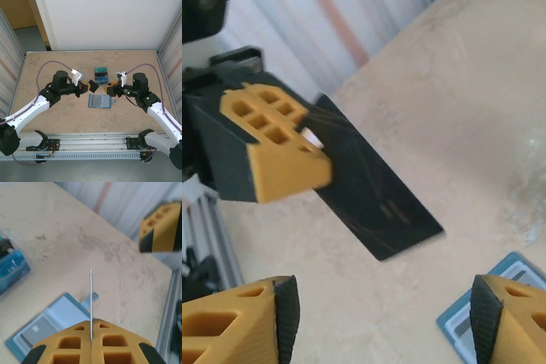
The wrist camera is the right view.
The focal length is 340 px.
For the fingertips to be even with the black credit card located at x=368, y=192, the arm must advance 76 millimetres.
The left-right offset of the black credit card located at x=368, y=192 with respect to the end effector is 9 millimetres left.
